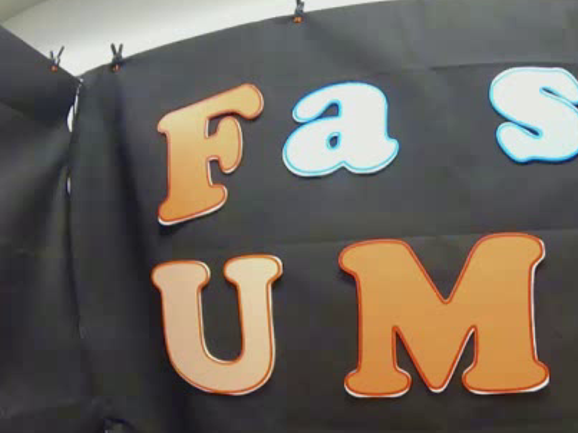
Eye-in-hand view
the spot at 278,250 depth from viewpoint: 0.839 metres.
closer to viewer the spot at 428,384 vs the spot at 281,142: The spot at 428,384.
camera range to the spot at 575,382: 0.592 metres.
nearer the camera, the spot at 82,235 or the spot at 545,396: The spot at 545,396.
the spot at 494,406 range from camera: 0.637 metres.
